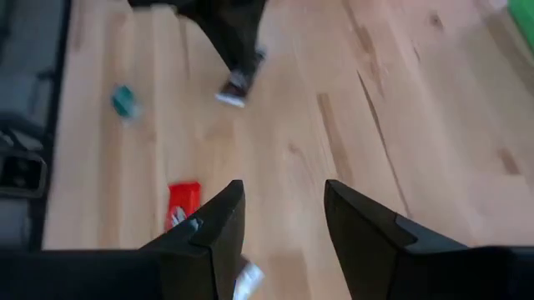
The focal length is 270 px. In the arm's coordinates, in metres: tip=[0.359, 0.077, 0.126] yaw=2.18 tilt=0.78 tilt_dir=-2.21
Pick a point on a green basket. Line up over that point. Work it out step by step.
Green basket: at (520, 15)
Going straight down, the gripper lands at: (325, 225)
Error right in the image ≈ 0.178 m
Error up in the image ≈ 0.170 m
Image right, in the arm's axes = (cos(yaw), sin(yaw)) = (cos(2.18), sin(2.18)) = (-0.572, 0.820)
Image up, in the arm's axes = (-sin(yaw), cos(yaw)) = (-0.820, -0.572)
Move = error right × image right + error up × image up = 0.178 × (-0.572, 0.820) + 0.170 × (-0.820, -0.572) = (-0.241, 0.049) m
Target = tip + move = (0.359, 0.077) + (-0.241, 0.049) = (0.118, 0.126) m
Distance to move = √((-0.241)² + 0.049²) = 0.246 m
Lined up to begin with (within 0.02 m)? 0.246 ≥ 0.02, so no
